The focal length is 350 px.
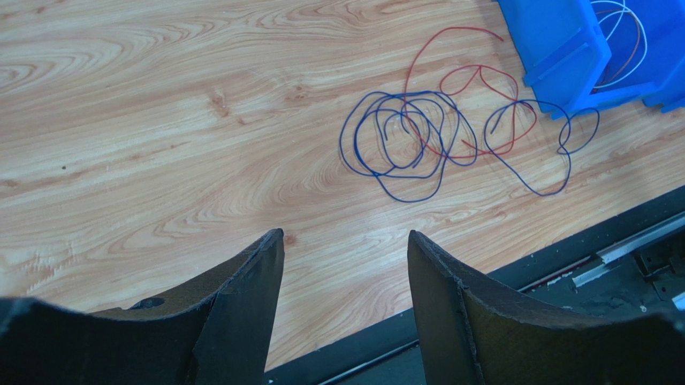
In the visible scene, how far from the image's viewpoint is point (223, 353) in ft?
0.250

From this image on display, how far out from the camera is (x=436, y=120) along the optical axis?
43.6 cm

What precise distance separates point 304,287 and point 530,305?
12.30 inches

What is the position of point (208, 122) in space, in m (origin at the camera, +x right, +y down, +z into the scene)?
(-0.153, -0.081, 0.381)

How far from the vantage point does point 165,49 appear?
0.387 meters

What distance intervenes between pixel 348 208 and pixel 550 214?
0.263 m

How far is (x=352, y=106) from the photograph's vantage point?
0.418m

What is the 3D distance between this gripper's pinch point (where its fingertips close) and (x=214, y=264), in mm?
250

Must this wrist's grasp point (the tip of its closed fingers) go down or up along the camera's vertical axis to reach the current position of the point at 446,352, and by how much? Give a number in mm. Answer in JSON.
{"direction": "down", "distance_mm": 22}

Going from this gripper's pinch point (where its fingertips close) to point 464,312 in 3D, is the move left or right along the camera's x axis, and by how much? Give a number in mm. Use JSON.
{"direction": "right", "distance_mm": 27}

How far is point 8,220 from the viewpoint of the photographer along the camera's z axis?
1.069ft

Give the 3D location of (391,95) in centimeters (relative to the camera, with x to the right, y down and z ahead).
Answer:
(5.4, -12.3, 42.9)

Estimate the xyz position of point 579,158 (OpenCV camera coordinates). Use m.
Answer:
(0.315, -0.051, 0.467)

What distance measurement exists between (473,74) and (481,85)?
0.018m

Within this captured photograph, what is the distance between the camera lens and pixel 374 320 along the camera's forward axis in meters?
0.374

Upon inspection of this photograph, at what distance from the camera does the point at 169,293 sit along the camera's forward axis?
0.082 meters

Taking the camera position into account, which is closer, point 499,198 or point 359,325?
point 359,325

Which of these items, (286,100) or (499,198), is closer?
(286,100)

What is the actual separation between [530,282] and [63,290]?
0.503 metres

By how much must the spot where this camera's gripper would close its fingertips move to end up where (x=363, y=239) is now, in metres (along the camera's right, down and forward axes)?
(0.018, 0.030, 0.239)

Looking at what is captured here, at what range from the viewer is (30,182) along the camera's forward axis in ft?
1.101

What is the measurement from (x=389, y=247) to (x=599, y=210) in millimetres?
296

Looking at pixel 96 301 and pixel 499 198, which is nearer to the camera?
pixel 96 301

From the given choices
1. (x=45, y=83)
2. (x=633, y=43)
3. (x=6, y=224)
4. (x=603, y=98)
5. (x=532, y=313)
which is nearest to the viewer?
(x=532, y=313)

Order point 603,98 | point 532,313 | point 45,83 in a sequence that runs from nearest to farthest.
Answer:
point 532,313 → point 45,83 → point 603,98

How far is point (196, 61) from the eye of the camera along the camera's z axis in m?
0.391

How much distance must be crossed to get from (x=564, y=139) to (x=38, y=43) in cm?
63.4
